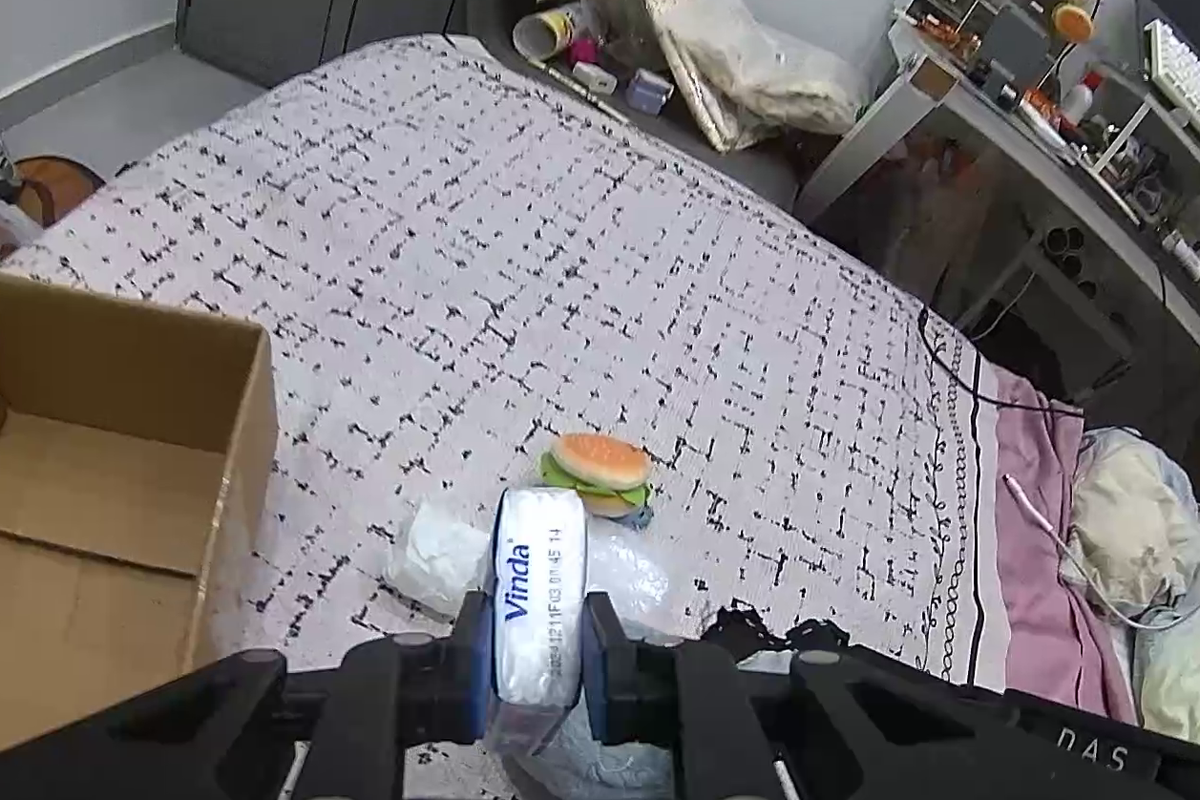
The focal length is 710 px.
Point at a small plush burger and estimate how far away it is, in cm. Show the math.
Position in the image: (602, 468)
Edge pixels: (548, 452), (647, 494)
Size in the image = √((647 − 548)² + (494 − 452)²) = 108 px
Actual size ≈ 5.1 cm
Distance = focal length × actual size ÷ size in the image = 710 × 5.1 ÷ 108 = 33.5 cm
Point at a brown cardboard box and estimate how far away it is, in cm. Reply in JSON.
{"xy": [40, 536], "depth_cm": 26.6}
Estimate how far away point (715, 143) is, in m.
0.767
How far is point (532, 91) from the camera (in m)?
0.645
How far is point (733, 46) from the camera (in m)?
0.765
